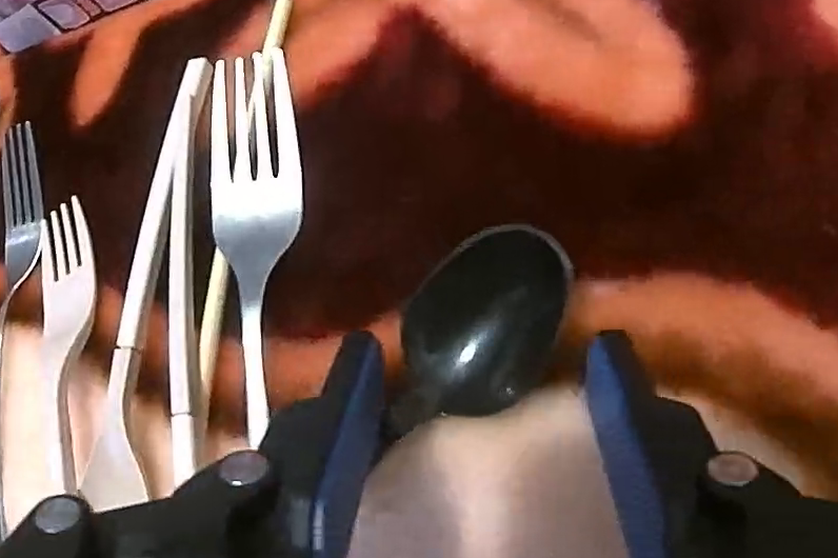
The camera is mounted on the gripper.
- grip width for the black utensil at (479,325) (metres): 0.030
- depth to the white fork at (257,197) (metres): 0.155
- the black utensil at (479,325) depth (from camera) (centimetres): 11.8
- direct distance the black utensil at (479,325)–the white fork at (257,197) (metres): 0.070
